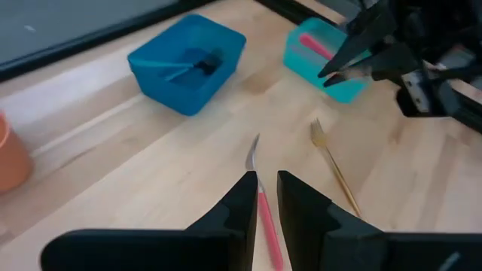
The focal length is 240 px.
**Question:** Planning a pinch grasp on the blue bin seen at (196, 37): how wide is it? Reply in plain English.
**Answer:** The blue bin seen at (196, 37): about 5.3 inches.

